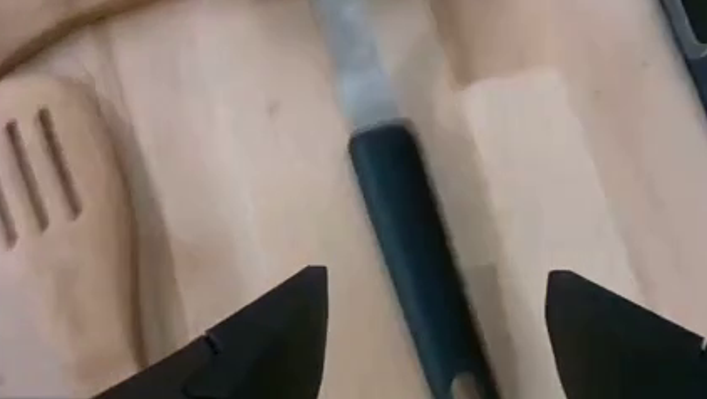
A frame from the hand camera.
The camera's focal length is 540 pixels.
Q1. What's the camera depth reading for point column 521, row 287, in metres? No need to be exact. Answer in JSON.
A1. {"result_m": 0.20}

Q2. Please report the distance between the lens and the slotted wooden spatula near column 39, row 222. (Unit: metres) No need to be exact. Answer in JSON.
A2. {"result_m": 0.20}

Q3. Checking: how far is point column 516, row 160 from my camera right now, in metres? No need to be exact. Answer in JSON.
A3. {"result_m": 0.21}

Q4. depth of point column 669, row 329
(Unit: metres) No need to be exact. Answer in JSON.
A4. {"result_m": 0.07}

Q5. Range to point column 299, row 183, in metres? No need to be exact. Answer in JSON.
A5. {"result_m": 0.21}

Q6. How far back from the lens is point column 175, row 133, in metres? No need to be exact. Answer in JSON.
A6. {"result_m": 0.22}

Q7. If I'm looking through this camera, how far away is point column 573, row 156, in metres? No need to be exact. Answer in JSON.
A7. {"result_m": 0.21}

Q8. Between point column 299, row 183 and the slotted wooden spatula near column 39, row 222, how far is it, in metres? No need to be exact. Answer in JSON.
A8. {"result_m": 0.09}

